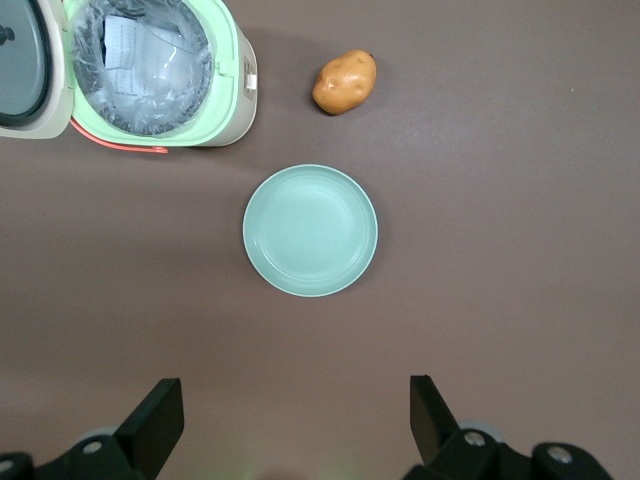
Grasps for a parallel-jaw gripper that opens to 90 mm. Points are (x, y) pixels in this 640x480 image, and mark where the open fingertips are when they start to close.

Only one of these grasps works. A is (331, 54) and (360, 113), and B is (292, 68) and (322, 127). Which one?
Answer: A

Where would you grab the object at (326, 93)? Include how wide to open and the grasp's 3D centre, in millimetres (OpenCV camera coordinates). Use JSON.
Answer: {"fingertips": [[330, 54], [360, 113]], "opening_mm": 87, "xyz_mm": [29, -213, 522]}

